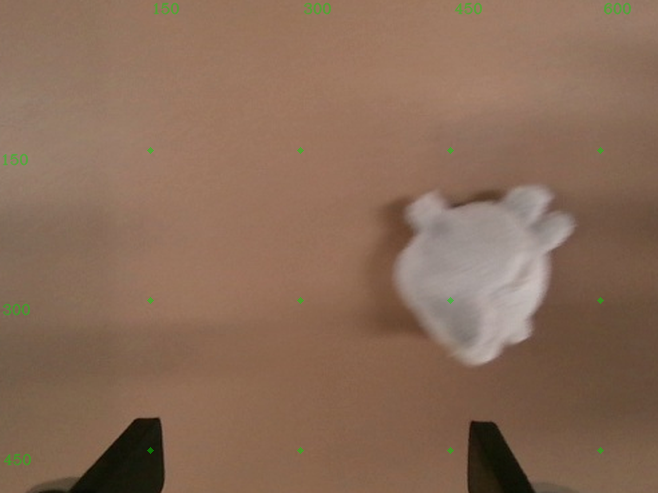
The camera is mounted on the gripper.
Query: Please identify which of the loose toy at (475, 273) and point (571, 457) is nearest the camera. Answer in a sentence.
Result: That's the loose toy at (475, 273).
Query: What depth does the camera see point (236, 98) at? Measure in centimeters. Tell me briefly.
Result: About 33.0 cm.
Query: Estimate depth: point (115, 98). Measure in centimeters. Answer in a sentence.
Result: The depth is 32.6 cm.
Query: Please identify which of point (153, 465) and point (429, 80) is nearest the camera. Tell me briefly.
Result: Looks like point (153, 465).
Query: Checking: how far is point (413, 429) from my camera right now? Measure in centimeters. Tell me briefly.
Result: Looks like 36.5 cm.
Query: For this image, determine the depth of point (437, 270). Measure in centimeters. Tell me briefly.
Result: Somewhere near 30.1 cm.
